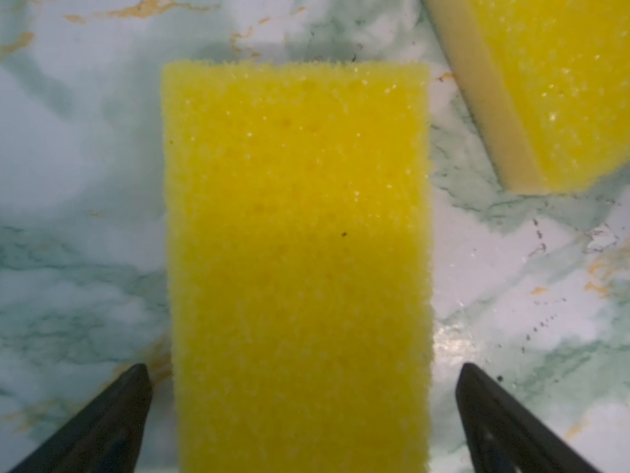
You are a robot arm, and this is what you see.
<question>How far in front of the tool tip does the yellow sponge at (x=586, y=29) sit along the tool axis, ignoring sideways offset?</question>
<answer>3.1 cm.</answer>
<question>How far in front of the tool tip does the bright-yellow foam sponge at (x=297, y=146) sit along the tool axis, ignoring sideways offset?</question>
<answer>1.6 cm.</answer>
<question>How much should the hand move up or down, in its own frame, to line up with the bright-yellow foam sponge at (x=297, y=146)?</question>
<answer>Up: 6.3 cm.</answer>
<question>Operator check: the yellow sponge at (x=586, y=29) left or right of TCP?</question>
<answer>Right.</answer>
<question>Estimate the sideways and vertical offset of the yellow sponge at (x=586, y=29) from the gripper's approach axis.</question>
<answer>Right: 7.7 cm and up: 8.8 cm.</answer>
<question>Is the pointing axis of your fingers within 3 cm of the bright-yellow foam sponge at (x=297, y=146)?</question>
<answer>No.</answer>
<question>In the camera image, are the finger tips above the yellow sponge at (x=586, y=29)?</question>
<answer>No.</answer>
